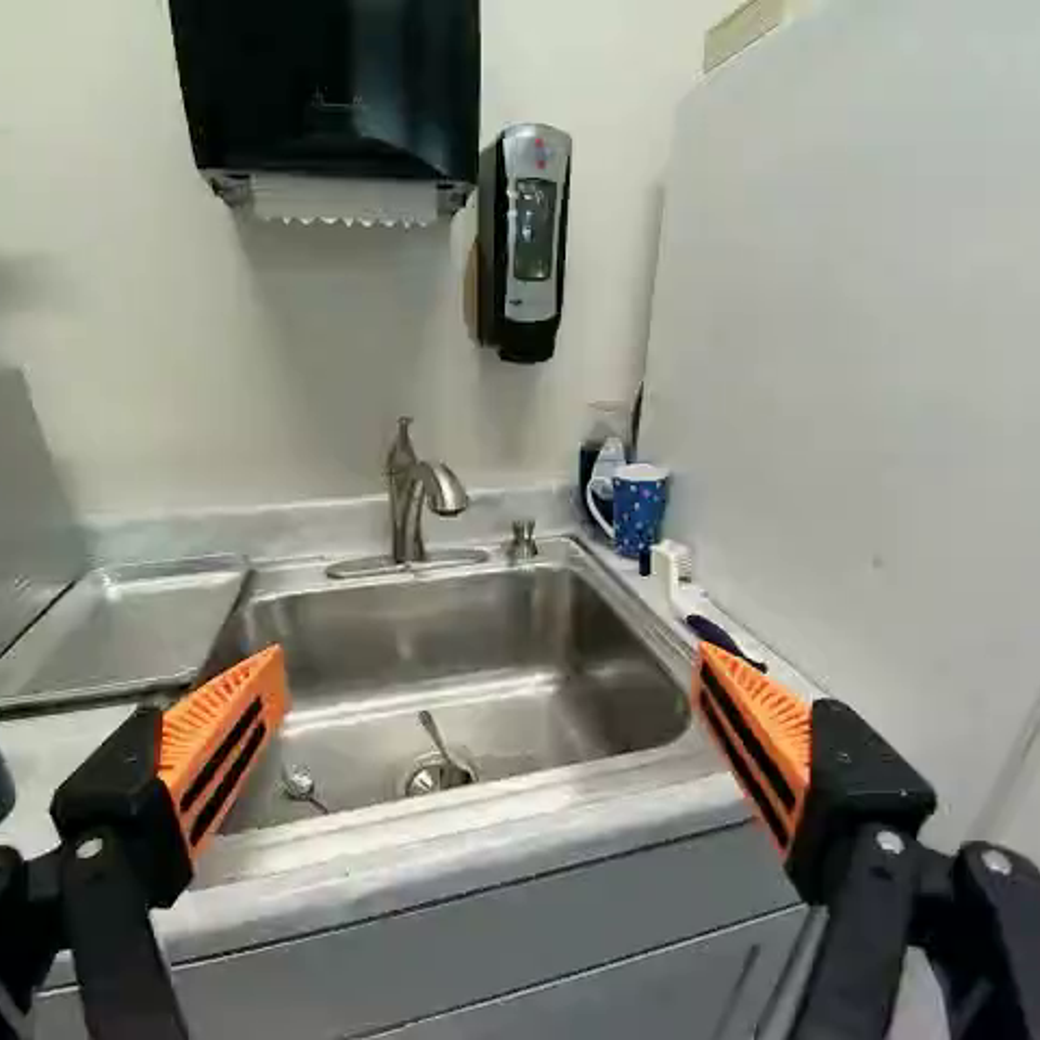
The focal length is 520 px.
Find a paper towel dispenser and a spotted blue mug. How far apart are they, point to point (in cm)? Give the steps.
Paper towel dispenser: at (358, 92), depth ≈ 50.7 cm
Spotted blue mug: at (642, 486), depth ≈ 80.5 cm
Gap across the image ≈ 51.7 cm
Depth gap = 80.5 − 50.7 = 29.8 cm
Total distance = √(gap across the image² + depth gap²) = √(51.7² + 29.8²) = 59.7 cm
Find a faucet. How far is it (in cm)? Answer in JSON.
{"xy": [406, 510], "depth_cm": 77.9}
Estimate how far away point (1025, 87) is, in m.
0.33
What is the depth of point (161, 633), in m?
0.67
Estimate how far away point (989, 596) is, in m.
0.40
